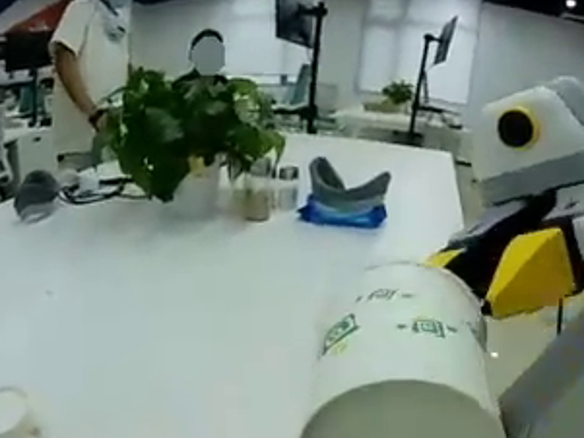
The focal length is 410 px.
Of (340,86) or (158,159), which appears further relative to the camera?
(340,86)

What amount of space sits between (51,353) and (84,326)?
6.6 centimetres

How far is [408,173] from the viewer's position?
1.34 metres

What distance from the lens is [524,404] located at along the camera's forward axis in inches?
12.33

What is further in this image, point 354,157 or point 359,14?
point 359,14

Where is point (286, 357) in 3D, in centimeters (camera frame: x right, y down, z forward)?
(-1.0, 15.1, 43.5)

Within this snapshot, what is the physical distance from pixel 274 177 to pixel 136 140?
0.31 m

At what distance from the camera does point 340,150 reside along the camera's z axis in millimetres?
1670

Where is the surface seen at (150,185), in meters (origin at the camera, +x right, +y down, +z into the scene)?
(-0.286, -0.070, 0.787)

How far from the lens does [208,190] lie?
2.806 ft

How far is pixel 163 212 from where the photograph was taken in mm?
893

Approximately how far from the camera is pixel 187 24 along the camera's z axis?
5.92m

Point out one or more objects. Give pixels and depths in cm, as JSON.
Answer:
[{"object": "white paper cup", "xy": [398, 409], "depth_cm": 7.5}, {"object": "white table", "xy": [154, 357], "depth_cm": 42.8}]

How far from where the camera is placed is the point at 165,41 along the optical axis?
605.7 centimetres

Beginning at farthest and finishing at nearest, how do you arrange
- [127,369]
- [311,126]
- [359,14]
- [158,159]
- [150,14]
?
[150,14] > [359,14] > [311,126] > [158,159] > [127,369]

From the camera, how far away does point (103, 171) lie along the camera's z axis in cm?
125.5

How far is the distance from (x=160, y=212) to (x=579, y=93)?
83.6 cm

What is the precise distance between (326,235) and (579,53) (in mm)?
5739
